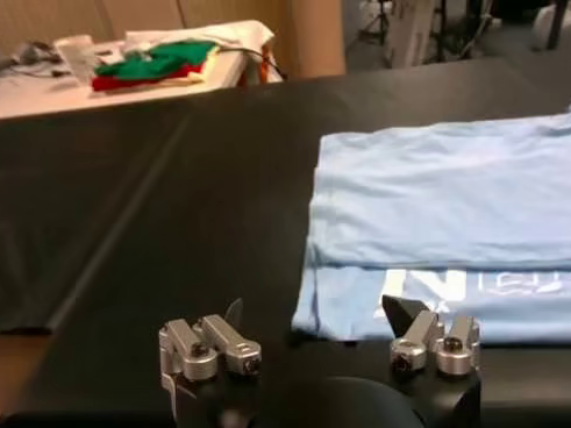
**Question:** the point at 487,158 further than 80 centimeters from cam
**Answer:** nope

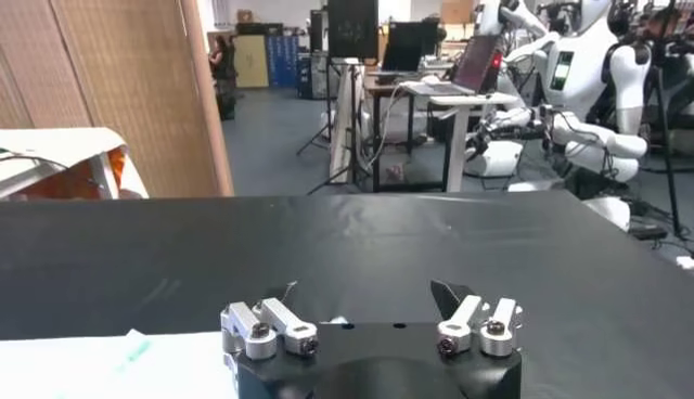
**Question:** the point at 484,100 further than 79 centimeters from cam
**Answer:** yep

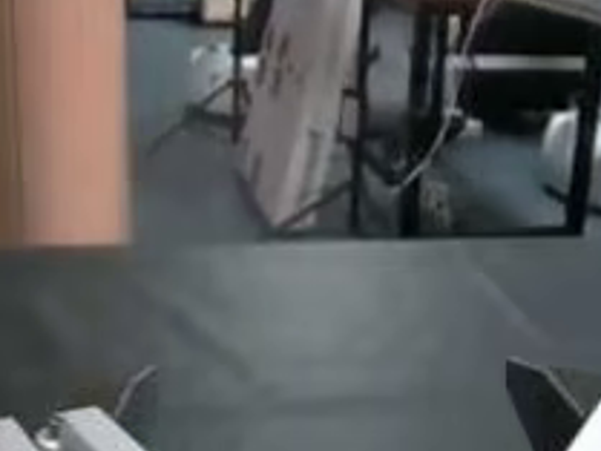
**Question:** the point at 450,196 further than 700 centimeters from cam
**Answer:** nope

